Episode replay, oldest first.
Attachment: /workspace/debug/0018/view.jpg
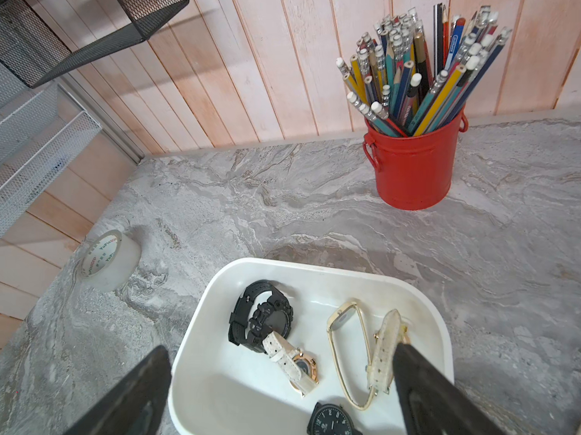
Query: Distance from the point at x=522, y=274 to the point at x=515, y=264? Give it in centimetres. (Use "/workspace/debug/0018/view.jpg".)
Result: 1.1cm.
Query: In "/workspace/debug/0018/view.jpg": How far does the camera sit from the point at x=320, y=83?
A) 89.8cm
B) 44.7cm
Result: B
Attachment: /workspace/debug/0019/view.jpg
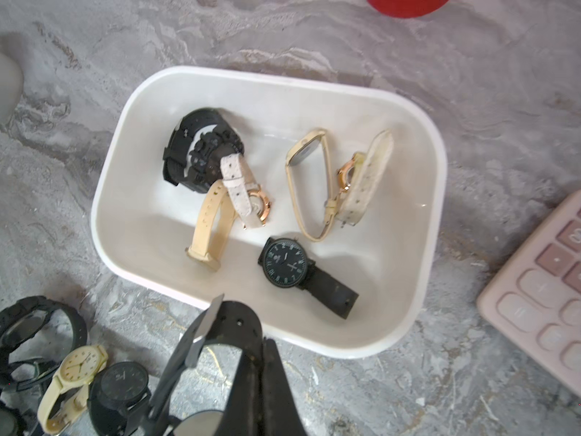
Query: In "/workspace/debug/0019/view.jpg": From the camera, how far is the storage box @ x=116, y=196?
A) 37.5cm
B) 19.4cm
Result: B
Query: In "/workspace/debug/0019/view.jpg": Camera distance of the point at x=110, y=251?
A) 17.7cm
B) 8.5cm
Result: A
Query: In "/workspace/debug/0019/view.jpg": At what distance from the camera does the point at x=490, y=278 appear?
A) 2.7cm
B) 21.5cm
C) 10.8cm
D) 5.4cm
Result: B
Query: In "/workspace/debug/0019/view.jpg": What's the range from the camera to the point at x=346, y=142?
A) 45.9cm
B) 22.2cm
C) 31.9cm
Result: B
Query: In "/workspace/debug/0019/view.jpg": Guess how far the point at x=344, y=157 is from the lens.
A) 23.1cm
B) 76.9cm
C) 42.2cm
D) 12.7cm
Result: A
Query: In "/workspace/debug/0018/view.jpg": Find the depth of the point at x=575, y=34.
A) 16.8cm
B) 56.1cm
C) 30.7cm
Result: C
